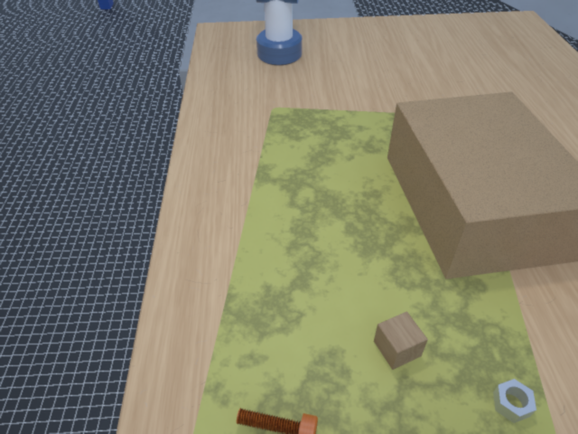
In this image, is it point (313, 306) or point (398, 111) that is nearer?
point (313, 306)

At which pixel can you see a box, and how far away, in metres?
[486, 183], 0.428 metres

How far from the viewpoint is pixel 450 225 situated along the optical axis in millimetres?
426

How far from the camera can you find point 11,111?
7.346 ft

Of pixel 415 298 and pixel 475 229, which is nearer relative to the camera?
pixel 475 229

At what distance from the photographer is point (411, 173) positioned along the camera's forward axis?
0.51 meters

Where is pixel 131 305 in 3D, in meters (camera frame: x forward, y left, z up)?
(1.453, 0.492, -0.275)

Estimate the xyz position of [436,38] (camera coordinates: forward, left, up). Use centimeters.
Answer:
(82.0, -26.0, 31.4)

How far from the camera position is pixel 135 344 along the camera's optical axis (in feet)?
1.34

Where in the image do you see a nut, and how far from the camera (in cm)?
(520,394), 36.4 cm

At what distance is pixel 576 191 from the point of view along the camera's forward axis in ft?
1.38

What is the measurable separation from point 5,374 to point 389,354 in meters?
1.31

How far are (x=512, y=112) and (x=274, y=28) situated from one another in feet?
1.28

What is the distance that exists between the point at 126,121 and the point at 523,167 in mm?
2021

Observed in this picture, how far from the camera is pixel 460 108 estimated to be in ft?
1.69

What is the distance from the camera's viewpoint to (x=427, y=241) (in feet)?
1.59

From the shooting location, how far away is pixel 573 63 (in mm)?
749

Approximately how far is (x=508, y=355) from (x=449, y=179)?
16.1cm

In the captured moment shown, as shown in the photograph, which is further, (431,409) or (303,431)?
(431,409)
